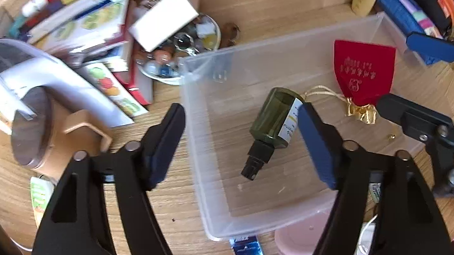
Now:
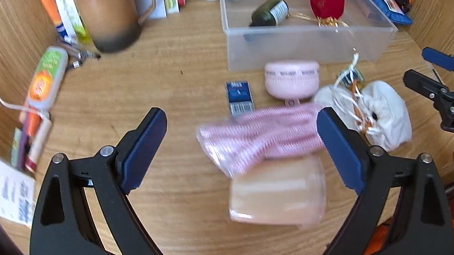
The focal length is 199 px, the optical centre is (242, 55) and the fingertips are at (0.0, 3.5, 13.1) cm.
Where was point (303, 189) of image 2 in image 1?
out of view
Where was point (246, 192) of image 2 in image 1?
out of view
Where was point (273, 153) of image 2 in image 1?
out of view
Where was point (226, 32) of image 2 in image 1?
[210, 234]
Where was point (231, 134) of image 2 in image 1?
out of view
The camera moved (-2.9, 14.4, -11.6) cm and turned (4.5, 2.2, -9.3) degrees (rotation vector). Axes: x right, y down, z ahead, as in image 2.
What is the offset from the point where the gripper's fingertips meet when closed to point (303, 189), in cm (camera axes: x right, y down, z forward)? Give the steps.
Same point in image 1: out of view, so can't triangulate
Estimated depth ~ 12.2 cm
Right of the camera ~ 4.7 cm
Down from the camera ~ 10.4 cm
Offset = (right, down, depth) - fingertips = (4.7, 10.4, 12.2) - (0.0, 3.5, 13.1) = (4.7, 6.9, -0.9) cm
Between the fingers? no
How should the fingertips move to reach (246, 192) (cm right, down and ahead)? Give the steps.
Same point in image 1: out of view, so can't triangulate
Estimated depth ~ 12.4 cm
Right of the camera ~ 0.3 cm
Down from the camera ~ 10.4 cm
Offset = (right, down, depth) - fingertips = (0.3, 10.4, 12.4) - (0.0, 3.5, 13.1) = (0.3, 6.9, -0.7) cm
Between the fingers? no
